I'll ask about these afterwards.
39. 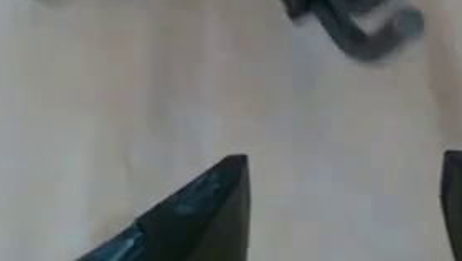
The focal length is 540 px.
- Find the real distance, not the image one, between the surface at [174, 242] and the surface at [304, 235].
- Around 4.7 inches.
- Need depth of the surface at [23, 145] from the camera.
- Around 7.2 inches.
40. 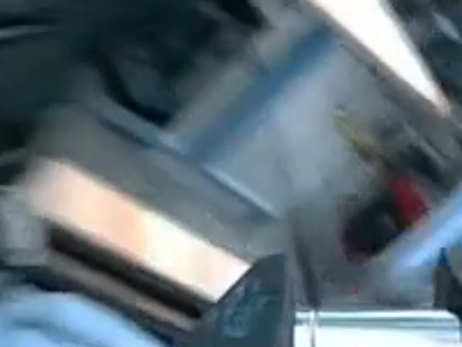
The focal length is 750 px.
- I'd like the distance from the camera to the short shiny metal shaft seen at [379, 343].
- Around 3.7 inches.
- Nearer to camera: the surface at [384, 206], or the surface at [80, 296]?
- The surface at [80, 296].
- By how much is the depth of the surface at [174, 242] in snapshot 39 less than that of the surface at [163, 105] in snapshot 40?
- 92.4 inches.
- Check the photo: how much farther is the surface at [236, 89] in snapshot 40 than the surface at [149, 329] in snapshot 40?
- Around 64.2 inches.
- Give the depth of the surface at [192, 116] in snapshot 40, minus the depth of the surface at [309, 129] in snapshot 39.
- 86.6 inches.
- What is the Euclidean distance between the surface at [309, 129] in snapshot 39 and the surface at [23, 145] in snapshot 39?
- Around 3.9 inches.
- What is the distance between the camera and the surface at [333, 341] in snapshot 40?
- Around 3.7 inches.
